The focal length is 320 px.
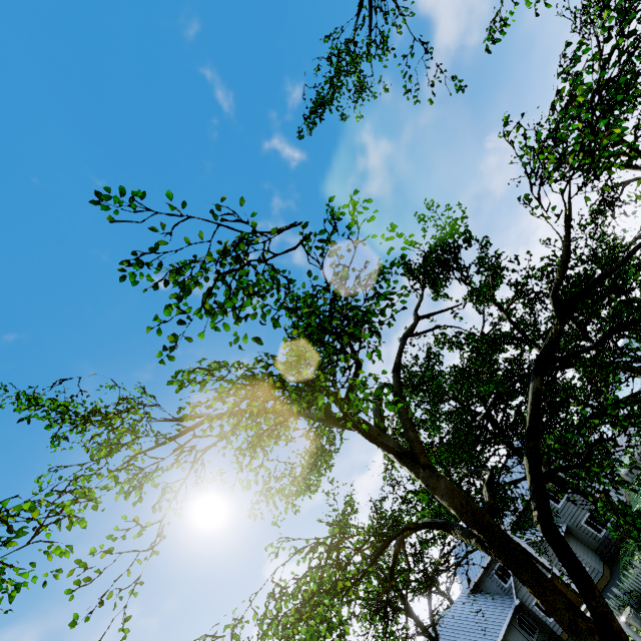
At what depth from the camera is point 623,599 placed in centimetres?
1777

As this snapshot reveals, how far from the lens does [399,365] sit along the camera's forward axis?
7.90 m

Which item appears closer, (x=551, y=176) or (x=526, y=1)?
(x=551, y=176)

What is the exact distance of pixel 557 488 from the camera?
91.9ft

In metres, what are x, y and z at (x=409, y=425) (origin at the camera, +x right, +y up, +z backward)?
(1.78, -2.11, -6.45)

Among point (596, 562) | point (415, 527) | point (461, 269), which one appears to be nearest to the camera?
point (415, 527)

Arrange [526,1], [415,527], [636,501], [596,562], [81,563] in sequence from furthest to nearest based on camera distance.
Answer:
[636,501] → [596,562] → [526,1] → [415,527] → [81,563]

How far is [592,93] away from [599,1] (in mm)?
22405

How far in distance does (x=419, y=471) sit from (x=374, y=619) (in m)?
4.72

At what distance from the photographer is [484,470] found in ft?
21.0

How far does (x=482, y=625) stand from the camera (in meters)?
25.5

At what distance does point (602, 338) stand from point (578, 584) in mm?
3276

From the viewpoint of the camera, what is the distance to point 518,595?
26.2 meters

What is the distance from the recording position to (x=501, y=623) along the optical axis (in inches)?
997

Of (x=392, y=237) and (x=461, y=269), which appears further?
(x=461, y=269)

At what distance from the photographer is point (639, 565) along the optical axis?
17.7 m

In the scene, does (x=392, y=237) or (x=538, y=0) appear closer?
(x=392, y=237)

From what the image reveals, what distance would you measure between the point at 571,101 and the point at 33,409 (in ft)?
36.4

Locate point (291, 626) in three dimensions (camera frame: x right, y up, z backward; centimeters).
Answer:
(-42, -448, -469)

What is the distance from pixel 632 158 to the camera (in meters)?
5.36

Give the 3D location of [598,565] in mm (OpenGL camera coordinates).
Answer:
(20880, -18397, -24078)

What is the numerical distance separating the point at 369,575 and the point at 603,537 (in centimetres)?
2787

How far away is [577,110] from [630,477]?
45.1 meters
